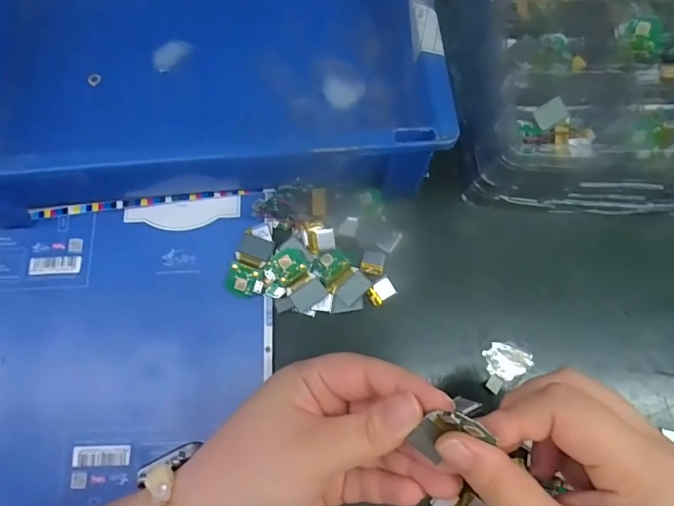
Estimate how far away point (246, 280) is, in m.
0.30
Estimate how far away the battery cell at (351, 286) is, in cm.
30.3
